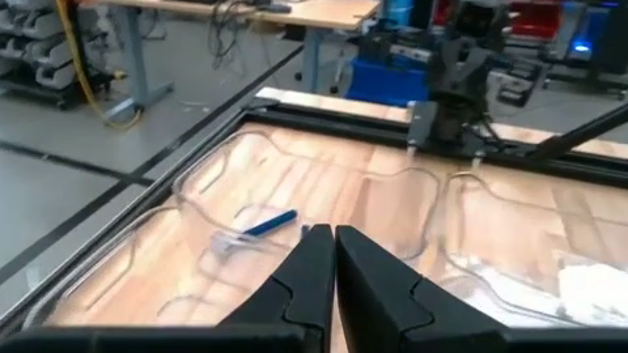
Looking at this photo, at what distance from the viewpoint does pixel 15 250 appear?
1.64 metres

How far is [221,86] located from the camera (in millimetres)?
3264

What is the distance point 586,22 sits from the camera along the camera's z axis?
3.44 meters

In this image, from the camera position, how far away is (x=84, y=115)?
2.70m

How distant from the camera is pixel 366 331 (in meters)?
0.08

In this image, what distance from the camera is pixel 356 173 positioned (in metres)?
0.67

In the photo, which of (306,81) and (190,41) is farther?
(190,41)

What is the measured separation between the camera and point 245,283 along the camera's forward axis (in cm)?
45.9

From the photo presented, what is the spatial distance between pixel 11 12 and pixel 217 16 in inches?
59.54

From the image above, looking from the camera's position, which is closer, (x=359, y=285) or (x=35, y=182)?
(x=359, y=285)

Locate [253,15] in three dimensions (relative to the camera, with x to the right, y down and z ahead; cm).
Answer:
(-29.3, -77.4, 201.0)

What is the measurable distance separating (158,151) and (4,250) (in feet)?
3.08

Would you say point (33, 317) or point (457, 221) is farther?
point (457, 221)

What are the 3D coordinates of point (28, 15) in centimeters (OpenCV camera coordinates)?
(-174.6, -98.7, 248.4)

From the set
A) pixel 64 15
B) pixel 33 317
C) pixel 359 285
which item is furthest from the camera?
pixel 64 15

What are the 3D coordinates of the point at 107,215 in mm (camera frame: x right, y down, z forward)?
(-934, 175, 1873)

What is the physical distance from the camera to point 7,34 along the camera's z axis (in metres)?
2.63

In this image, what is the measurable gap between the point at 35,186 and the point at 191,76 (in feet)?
5.50

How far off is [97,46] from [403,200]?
337.7 cm

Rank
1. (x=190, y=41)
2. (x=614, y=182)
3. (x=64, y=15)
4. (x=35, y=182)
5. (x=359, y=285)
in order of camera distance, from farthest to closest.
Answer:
(x=190, y=41), (x=64, y=15), (x=35, y=182), (x=614, y=182), (x=359, y=285)

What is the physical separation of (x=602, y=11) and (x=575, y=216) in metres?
3.58

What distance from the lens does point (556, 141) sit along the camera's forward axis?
2.235ft

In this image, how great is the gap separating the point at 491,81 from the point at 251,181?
352 mm
